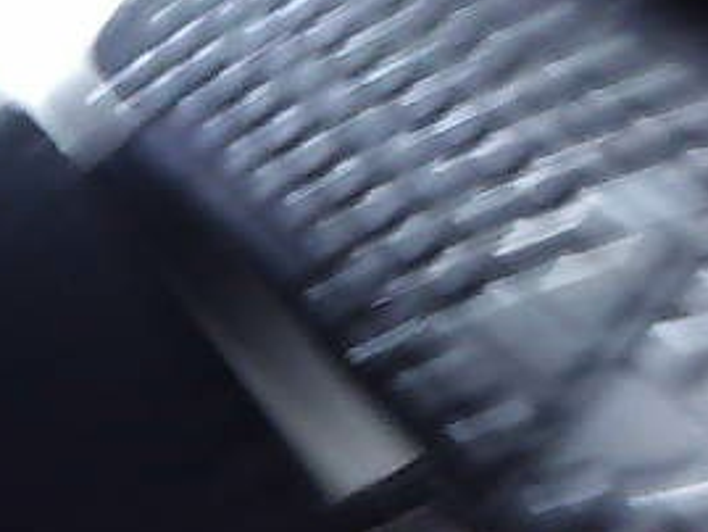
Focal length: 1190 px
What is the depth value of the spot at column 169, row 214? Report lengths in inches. approx. 17.0 in
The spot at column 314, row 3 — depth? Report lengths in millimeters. approx. 467 mm
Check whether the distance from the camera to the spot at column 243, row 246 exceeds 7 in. yes
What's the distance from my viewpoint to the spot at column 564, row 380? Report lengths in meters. approx. 0.340 m
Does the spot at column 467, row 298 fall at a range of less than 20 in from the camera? yes
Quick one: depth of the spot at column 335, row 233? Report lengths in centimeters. approx. 40.5 cm
